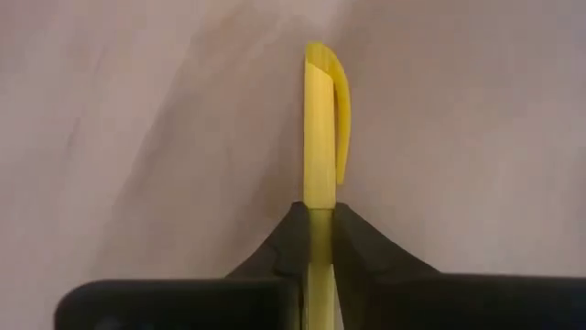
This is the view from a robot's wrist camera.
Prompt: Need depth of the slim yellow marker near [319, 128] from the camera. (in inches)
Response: 4.1 inches

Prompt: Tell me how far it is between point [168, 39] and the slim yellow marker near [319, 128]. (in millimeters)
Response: 68 millimeters

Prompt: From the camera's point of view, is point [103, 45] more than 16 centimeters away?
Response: No

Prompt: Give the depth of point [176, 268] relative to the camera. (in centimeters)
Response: 10.4 centimeters

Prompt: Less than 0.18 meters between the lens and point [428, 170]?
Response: Yes

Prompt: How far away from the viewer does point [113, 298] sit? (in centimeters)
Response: 3.5 centimeters

